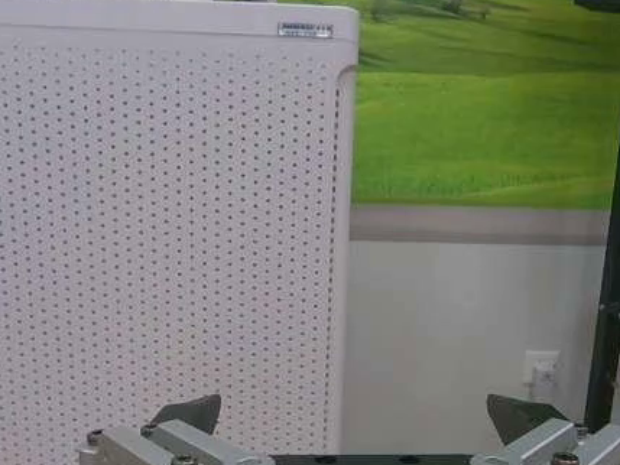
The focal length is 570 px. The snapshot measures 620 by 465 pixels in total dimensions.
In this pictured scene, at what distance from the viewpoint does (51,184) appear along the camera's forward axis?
0.758 metres

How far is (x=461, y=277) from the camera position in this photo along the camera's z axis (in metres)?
1.306

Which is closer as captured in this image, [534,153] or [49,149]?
[49,149]

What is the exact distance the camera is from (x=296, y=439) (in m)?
0.802

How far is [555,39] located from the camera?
124.2 centimetres

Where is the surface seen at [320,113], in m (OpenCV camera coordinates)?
(0.014, -0.153, 0.749)

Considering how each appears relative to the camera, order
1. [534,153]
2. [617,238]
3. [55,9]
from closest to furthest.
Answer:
[55,9], [617,238], [534,153]

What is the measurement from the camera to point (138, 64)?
73.9 centimetres

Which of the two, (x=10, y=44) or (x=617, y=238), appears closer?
(x=10, y=44)

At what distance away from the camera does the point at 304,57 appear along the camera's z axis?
2.428 ft

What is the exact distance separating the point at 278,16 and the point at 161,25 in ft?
0.481

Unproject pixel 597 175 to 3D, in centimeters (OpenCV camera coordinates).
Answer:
(65.3, -12.8, 127.7)

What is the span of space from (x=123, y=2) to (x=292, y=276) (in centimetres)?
40.5

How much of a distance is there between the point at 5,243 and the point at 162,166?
0.237 m

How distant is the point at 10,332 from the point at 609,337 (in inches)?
44.36

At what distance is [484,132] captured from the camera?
1266 millimetres

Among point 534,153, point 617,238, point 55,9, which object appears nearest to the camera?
point 55,9

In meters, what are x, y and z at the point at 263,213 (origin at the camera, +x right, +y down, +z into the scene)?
(-0.060, -0.025, 0.764)

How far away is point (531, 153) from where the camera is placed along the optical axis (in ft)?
4.173

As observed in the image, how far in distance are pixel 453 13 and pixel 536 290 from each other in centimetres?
64.8

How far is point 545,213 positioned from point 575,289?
0.656 ft

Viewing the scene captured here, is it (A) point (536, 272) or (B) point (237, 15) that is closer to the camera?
(B) point (237, 15)

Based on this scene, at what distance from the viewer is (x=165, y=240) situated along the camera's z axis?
768mm
